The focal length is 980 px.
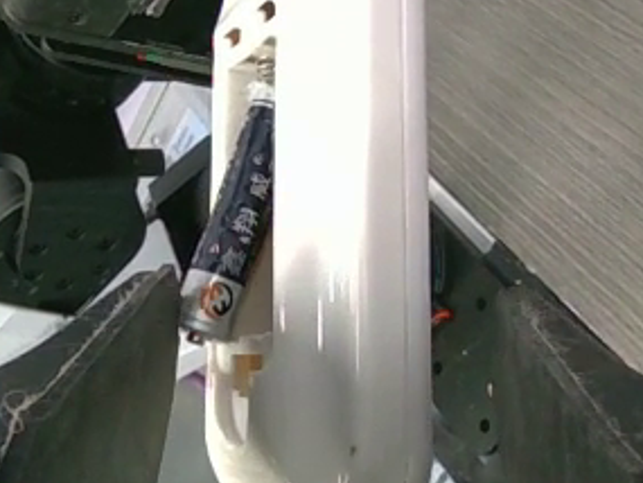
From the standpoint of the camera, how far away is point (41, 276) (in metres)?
0.338

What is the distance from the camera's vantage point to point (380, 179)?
134 millimetres

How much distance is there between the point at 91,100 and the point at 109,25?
0.383ft

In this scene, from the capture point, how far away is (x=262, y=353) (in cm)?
14.7

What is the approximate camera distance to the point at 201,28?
207 millimetres

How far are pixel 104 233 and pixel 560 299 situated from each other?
0.708 ft

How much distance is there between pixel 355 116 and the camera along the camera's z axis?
0.446 feet

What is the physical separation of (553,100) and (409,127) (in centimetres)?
34.4

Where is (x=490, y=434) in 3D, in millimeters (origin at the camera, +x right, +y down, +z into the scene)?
(78, 88, 450)

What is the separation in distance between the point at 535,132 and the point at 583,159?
3.2 cm

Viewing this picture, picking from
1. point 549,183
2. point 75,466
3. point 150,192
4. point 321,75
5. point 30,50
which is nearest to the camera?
point 75,466

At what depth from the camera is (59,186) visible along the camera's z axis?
30.8 centimetres

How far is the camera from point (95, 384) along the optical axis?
10.3 centimetres

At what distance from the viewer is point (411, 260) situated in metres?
0.135

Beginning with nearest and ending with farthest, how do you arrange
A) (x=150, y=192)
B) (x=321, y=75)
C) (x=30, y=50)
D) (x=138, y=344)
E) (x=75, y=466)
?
(x=75, y=466), (x=138, y=344), (x=321, y=75), (x=30, y=50), (x=150, y=192)

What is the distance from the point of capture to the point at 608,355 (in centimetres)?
11.3

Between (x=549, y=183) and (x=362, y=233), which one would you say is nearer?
(x=362, y=233)

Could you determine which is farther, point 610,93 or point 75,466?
point 610,93

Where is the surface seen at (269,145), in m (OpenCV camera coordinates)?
(-0.008, -0.015, 0.154)

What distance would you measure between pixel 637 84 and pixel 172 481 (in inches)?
15.60

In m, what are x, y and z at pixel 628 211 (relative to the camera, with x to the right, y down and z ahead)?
(0.135, -0.014, 0.423)

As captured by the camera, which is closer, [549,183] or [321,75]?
[321,75]

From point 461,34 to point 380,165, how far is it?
0.398 meters
